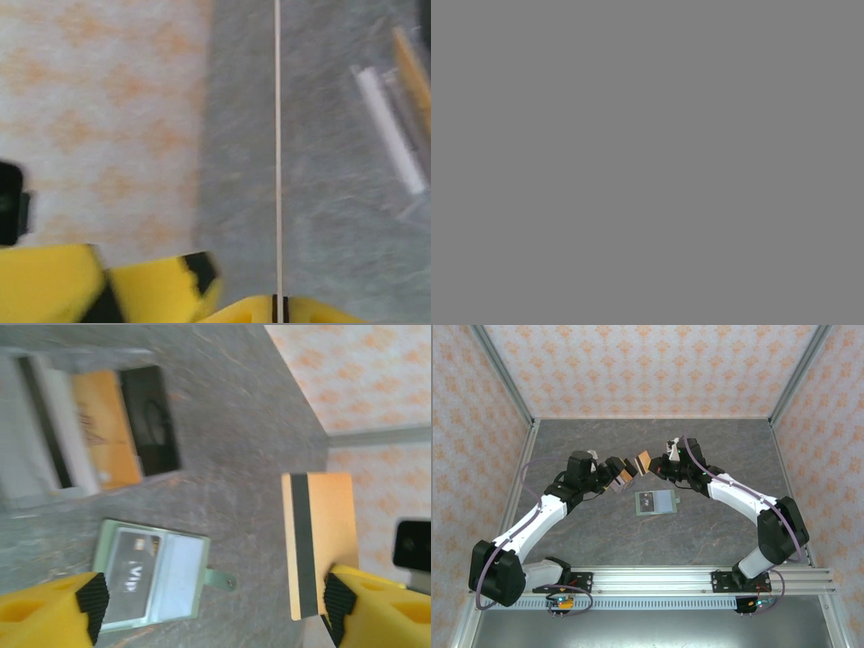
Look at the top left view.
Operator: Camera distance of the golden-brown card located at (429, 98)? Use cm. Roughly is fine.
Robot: 22 cm.
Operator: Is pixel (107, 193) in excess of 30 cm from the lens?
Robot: Yes.
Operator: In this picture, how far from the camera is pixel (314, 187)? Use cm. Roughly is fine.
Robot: 40 cm.
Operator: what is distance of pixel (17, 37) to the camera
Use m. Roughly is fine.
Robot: 0.62 m.
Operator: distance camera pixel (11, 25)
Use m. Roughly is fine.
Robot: 0.61 m.
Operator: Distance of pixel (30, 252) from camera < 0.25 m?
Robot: Yes.
